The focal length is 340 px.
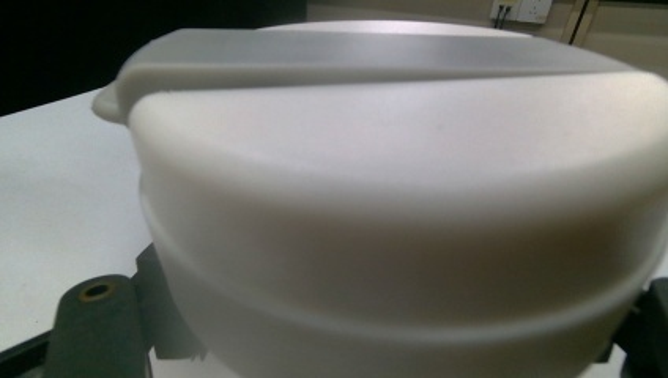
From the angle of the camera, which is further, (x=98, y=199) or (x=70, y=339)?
(x=98, y=199)

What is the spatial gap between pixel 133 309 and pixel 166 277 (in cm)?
1.3

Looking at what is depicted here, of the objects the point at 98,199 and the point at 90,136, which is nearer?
the point at 98,199

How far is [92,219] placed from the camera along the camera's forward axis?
224mm

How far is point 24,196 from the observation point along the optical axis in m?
0.246

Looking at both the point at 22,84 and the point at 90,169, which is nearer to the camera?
the point at 90,169

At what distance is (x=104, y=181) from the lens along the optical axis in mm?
259

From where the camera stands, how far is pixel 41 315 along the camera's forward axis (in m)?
0.167

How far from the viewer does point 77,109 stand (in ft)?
1.223

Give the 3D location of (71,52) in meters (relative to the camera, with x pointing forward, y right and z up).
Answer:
(0.691, -0.532, 0.277)

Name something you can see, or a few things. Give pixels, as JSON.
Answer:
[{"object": "lid", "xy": [394, 196]}]

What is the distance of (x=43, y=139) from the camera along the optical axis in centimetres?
31.8

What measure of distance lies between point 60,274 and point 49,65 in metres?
0.691

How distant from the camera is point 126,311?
0.197 feet

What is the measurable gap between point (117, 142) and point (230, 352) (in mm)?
307

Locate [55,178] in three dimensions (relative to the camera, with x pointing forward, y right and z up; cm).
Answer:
(26.5, -21.6, 0.8)

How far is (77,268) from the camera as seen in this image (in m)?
0.191

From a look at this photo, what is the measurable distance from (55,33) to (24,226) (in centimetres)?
64.7
